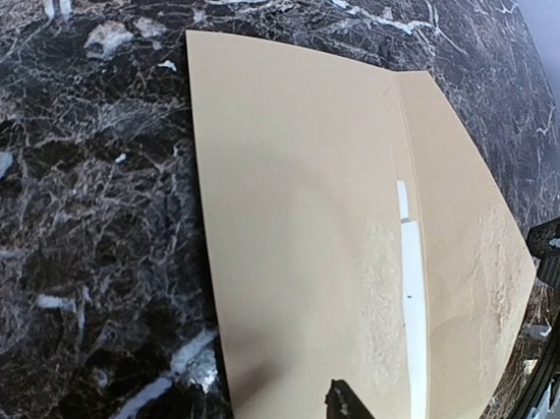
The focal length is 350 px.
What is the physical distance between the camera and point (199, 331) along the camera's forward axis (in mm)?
101

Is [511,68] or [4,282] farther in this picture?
[511,68]

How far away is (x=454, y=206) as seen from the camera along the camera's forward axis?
6.23 inches

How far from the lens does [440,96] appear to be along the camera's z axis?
159 millimetres

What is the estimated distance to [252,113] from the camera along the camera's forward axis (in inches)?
4.60

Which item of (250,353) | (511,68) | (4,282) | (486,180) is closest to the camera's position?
(4,282)

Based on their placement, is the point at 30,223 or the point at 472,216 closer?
the point at 30,223

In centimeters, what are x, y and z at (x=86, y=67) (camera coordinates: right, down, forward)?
(-5.9, -4.4, 8.9)

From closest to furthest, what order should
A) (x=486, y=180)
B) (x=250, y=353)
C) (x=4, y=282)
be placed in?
(x=4, y=282) → (x=250, y=353) → (x=486, y=180)

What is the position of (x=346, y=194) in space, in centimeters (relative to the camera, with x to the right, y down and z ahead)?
(2.6, -0.6, 13.5)

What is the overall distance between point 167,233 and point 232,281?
25 millimetres

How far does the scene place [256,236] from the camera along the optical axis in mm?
113

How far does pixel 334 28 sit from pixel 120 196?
12.2cm

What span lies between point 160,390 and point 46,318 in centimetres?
4.0

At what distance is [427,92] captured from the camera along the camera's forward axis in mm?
162

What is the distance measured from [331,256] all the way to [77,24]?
0.120 meters

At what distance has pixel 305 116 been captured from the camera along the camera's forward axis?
0.129 m

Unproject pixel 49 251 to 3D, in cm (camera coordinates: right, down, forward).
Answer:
(-6.3, 1.1, 8.0)

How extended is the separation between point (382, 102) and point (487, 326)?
121mm

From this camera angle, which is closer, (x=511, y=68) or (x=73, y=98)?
(x=73, y=98)

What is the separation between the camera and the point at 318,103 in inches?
5.27

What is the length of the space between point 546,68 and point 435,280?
0.573m

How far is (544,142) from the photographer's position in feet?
1.103
